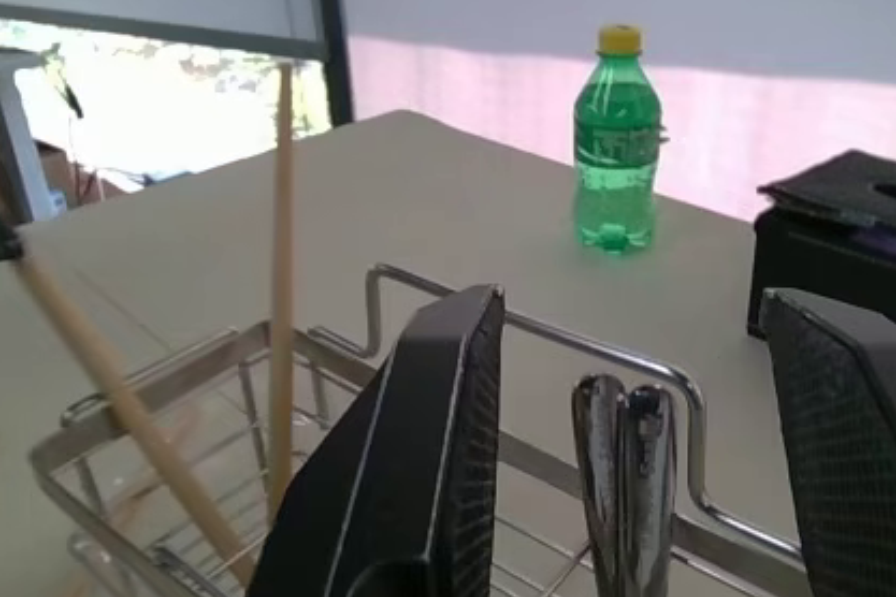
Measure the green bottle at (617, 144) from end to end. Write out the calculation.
True span ≈ 16.4 cm
Endpoints: (617, 26), (617, 250)
Span in the image = 250 - 26 = 224 px
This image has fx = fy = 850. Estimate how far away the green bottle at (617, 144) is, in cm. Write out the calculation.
Distance = focal length * true span / span in the image = 850 * 16.4 / 224 = 62.2 cm
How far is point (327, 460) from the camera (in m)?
0.07
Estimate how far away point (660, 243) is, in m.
0.64
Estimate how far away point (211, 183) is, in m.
0.81
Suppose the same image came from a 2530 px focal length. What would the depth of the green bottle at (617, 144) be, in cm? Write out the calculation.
Distance = focal length * true span / span in the image = 2530 * 16.4 / 224 = 185.2 cm
